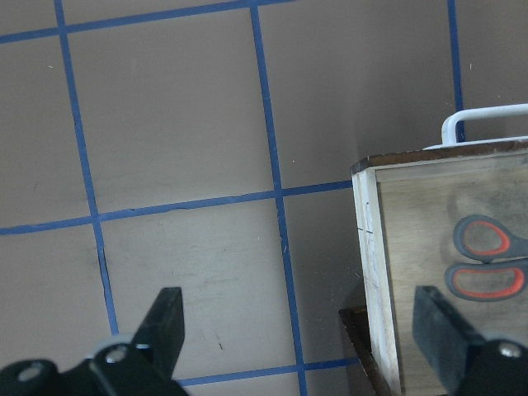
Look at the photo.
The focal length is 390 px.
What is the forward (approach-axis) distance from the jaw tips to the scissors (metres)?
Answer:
0.222 m
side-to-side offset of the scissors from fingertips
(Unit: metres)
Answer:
0.221 m to the right
